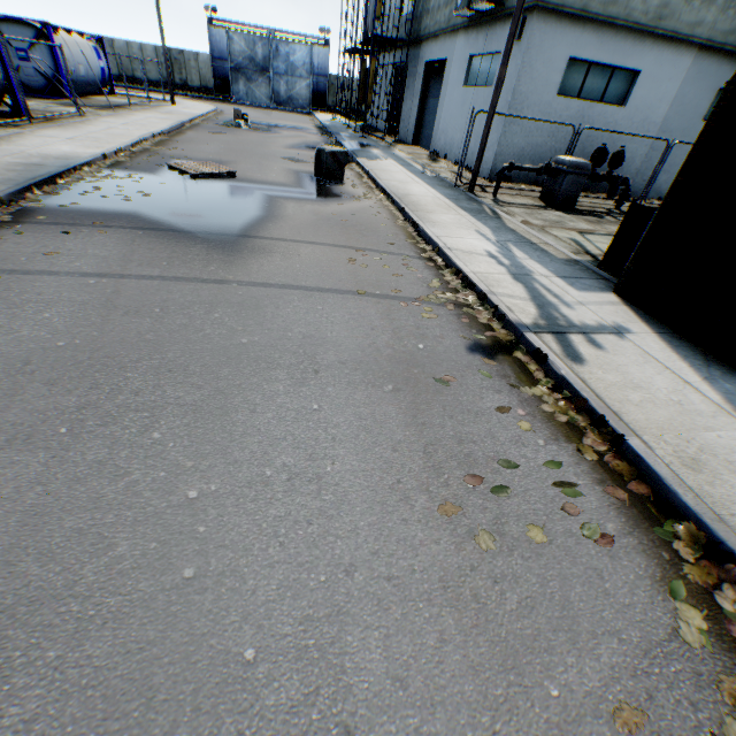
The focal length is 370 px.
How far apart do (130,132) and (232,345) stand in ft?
46.7

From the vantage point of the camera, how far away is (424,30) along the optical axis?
19766 millimetres

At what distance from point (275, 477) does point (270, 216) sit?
670 cm

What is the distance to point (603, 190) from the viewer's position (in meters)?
15.3

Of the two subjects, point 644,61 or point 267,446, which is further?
point 644,61

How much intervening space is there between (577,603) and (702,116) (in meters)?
20.0

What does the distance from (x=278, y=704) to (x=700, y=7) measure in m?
20.2

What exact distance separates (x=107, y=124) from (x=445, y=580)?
62.2 feet

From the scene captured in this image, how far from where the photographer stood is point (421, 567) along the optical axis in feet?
7.59

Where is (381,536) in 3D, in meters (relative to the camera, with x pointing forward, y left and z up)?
(2.44, -0.09, -1.12)

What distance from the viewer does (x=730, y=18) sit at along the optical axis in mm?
12289

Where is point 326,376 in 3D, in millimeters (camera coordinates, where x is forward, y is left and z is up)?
(3729, 425, -87)

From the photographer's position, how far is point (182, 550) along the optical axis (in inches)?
87.4

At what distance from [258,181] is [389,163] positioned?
6.79 metres

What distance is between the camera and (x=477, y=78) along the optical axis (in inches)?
594

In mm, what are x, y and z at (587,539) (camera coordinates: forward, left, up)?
(2613, -1556, -1221)

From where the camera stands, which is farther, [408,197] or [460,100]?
[460,100]

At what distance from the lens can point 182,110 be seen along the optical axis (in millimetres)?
22062

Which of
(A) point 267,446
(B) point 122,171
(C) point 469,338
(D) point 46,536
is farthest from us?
(B) point 122,171

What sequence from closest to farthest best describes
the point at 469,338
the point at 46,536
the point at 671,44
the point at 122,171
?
the point at 46,536 → the point at 469,338 → the point at 122,171 → the point at 671,44

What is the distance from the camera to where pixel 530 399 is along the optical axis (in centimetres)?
384

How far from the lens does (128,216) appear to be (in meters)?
6.77

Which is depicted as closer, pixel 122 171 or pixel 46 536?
pixel 46 536
